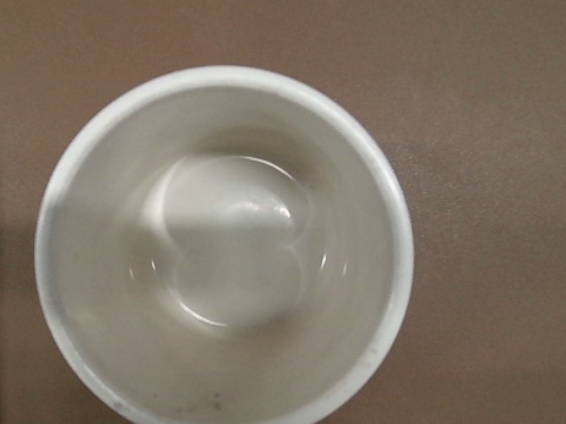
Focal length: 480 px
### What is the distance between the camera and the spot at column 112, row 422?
20.0 cm

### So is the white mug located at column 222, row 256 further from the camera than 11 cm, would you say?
yes

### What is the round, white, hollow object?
It is a cup or a similar open container, seen from above.

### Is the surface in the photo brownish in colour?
Yes, it is brownish.

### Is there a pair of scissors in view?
No, there are no scissors in view.

